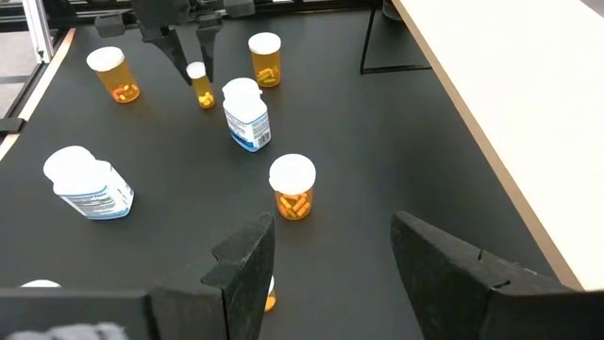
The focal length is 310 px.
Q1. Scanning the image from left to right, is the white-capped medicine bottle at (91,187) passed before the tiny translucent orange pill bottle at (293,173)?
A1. yes

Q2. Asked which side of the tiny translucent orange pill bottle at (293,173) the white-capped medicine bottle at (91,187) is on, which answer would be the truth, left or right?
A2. left

